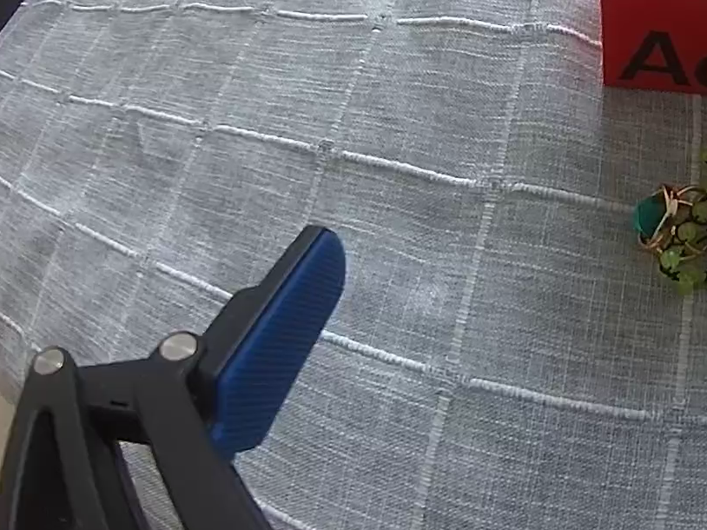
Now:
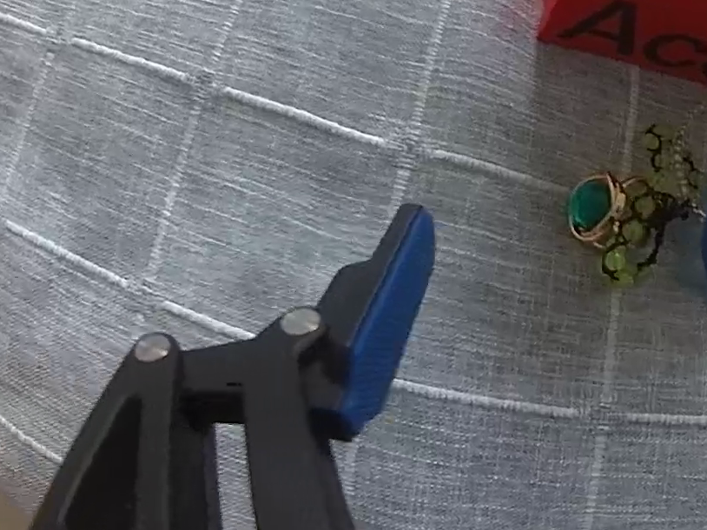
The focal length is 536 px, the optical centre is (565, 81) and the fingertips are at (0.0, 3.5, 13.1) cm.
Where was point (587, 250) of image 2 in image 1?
[657, 261]
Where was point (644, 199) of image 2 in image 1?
[700, 204]
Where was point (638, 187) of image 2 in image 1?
[695, 195]
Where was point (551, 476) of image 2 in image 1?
[622, 479]
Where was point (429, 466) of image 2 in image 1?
[501, 460]
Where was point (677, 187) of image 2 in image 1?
out of view
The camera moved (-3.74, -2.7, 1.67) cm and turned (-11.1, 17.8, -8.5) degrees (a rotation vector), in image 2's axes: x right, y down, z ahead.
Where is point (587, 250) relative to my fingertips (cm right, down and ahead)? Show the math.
In image 1: (657, 261)
Lens distortion: small
Without the rotation = (657, 261) rotated by (11.1, -17.8, 8.5) degrees = (470, 150)
Parallax in x = 470 - 587 = -117 px
Pixels from centre = 470 - 565 = -95 px
Depth = (focal length * move right - pixels from centre * move ahead) / parallax = (536 * (-3.74) - (-95) * 1.67) / (-117) = (-2004.64 - (-158.65)) / (-117) = -1845.99 / (-117) = 15.8 cm
Right of the camera ≈ 0.7 cm
Down from the camera ≈ 5.1 cm
Offset = (right, down, depth) - fingertips = (0.7, 5.1, 15.8) - (0.0, 3.5, 13.1) = (0.7, 1.6, 2.7) cm
Between the fingers? no
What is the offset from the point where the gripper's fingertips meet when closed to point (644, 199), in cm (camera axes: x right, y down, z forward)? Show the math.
In image 1: (700, 204)
Lens distortion: small
Without the rotation = (700, 204) rotated by (11.1, -17.8, 8.5) degrees = (518, 101)
Parallax in x = 518 - 644 = -126 px
Pixels from centre = 518 - 565 = -47 px
Depth = (focal length * move right - pixels from centre * move ahead) / parallax = (536 * (-3.74) - (-47) * 1.67) / (-126) = (-2004.64 - (-78.49)) / (-126) = -1926.15 / (-126) = 15.3 cm
Right of the camera = (x - centre x) * depth / focal length = (644 - 565) * 15.3 / 536 = 2.3 cm
Down from the camera = (y - centre y) * depth / focal length = (199 - 81) * 15.3 / 536 = 3.4 cm
Offset = (right, down, depth) - fingertips = (2.3, 3.4, 15.3) - (0.0, 3.5, 13.1) = (2.3, -0.1, 2.2) cm
Between the fingers? no
